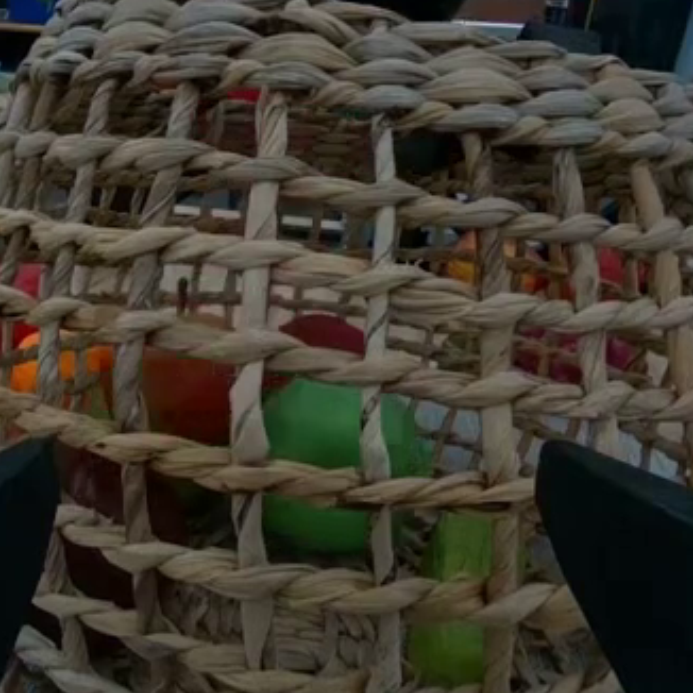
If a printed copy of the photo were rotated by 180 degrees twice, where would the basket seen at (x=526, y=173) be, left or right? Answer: right
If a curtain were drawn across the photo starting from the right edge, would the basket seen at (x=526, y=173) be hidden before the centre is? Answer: yes
